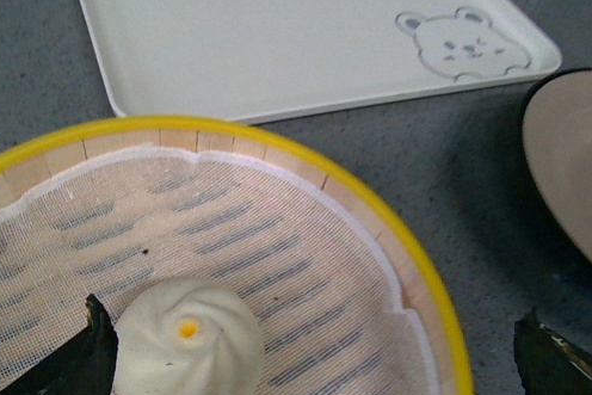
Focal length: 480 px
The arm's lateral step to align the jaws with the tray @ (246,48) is 25 mm left.
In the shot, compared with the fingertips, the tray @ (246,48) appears higher.
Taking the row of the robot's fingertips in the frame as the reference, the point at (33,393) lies below it.
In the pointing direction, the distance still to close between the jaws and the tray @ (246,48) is 309 mm.
